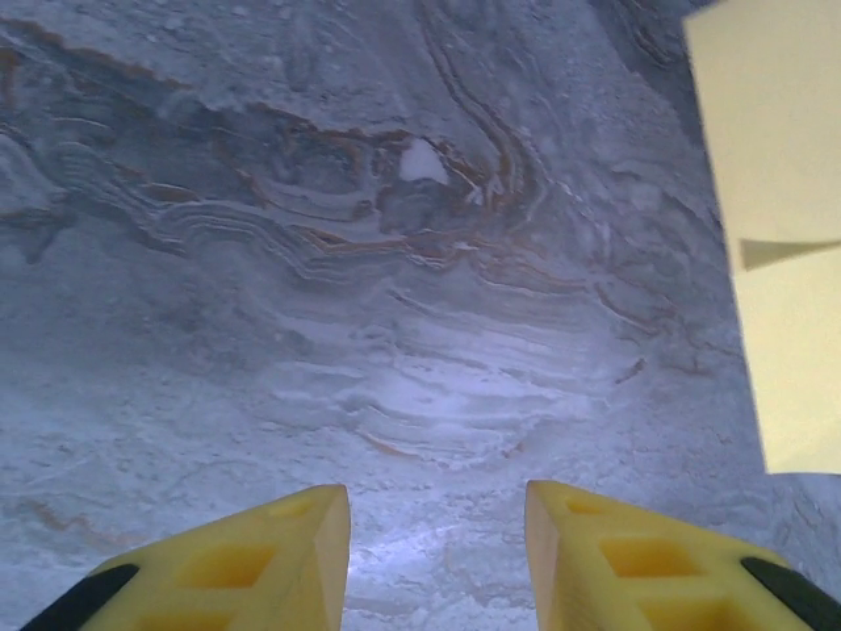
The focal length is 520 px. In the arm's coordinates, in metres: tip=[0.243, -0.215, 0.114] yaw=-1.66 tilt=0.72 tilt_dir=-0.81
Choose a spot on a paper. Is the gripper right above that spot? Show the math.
Paper: at (766, 55)
Going straight down, the gripper lands at: (291, 434)
Error right in the image: about 0.149 m
Error up in the image: about 0.137 m
Image right, in the arm's axes = (cos(yaw), sin(yaw)) = (cos(-1.66), sin(-1.66)) = (-0.089, -0.996)
Image up, in the arm's axes = (-sin(yaw), cos(yaw)) = (0.996, -0.089)
Move = error right * image right + error up * image up = 0.149 * (-0.089, -0.996) + 0.137 * (0.996, -0.089) = (0.123, -0.161) m
Goal = tip + move = (0.243, -0.215) + (0.123, -0.161) = (0.366, -0.376) m
Length of the move = sqrt(0.123^2 + (-0.161)^2) = 0.203 m
Lined up (within 0.02 m)? 0.203 >= 0.02, so no
